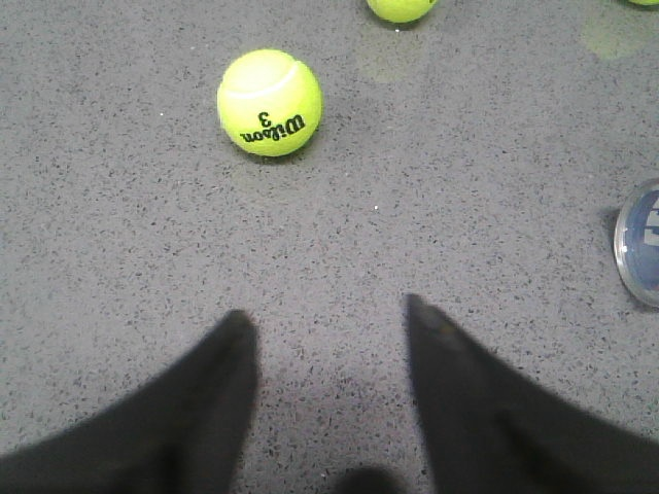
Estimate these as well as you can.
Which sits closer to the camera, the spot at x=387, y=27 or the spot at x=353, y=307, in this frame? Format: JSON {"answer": "spot at x=353, y=307"}
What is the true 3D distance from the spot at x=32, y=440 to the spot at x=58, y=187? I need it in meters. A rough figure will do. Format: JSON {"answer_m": 0.16}
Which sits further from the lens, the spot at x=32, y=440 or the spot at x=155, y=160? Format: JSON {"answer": "spot at x=155, y=160"}
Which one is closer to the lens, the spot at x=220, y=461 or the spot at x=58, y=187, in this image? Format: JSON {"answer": "spot at x=220, y=461"}
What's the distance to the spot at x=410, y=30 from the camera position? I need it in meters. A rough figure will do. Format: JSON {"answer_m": 0.45}
